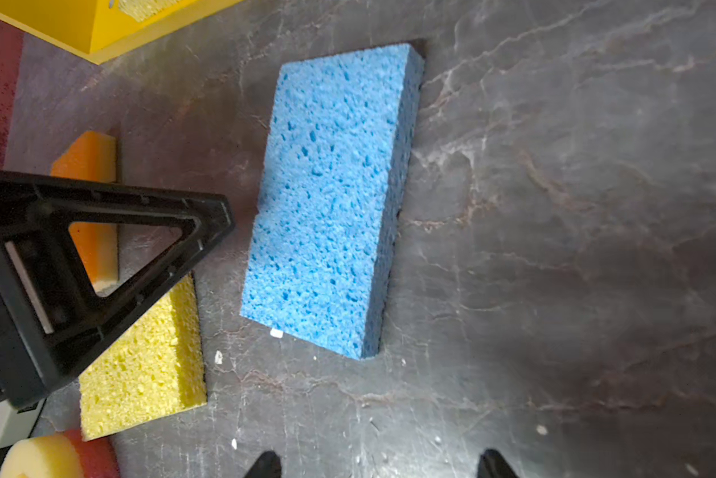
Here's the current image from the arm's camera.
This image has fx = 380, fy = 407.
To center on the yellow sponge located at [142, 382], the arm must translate left.
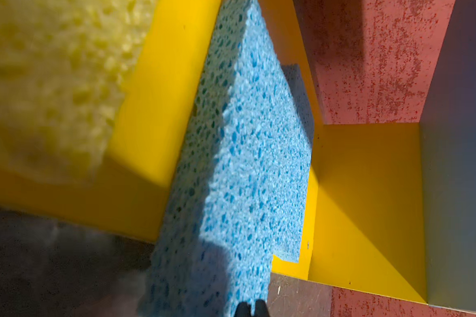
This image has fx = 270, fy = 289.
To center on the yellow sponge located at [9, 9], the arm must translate left.
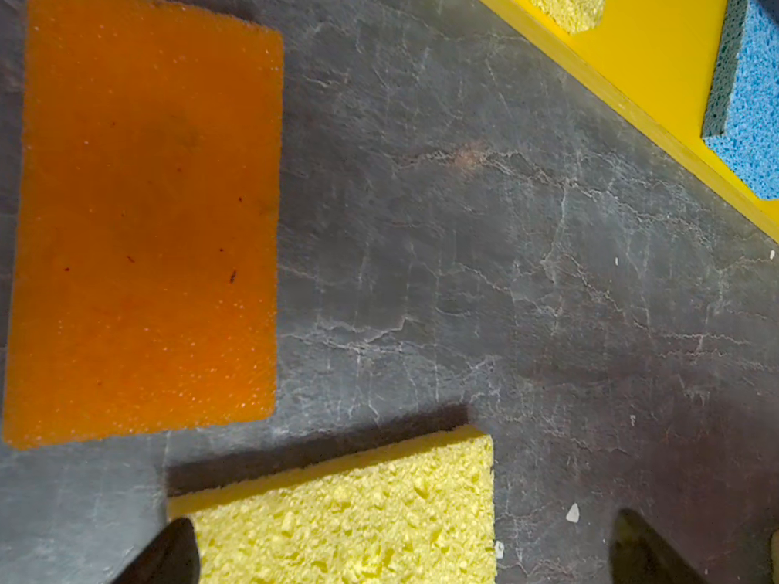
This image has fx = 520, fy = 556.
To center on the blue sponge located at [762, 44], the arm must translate right.
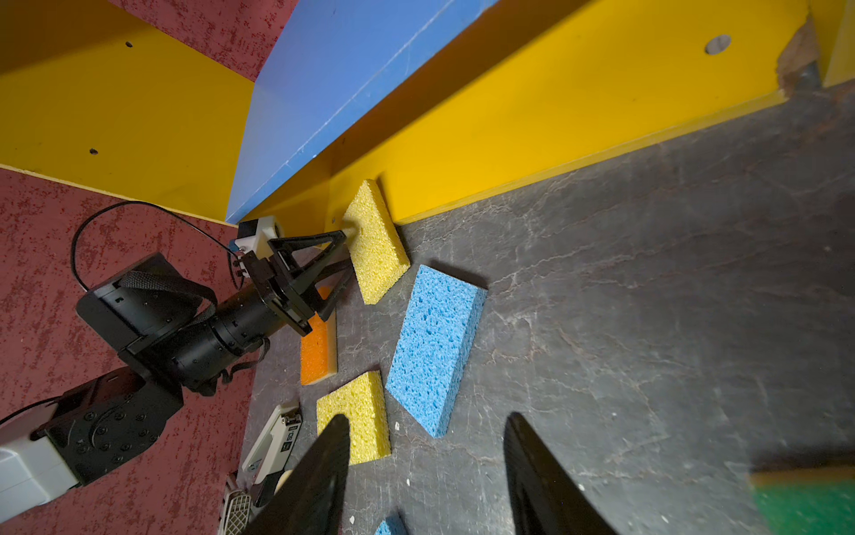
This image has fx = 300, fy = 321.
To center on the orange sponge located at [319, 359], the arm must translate left.
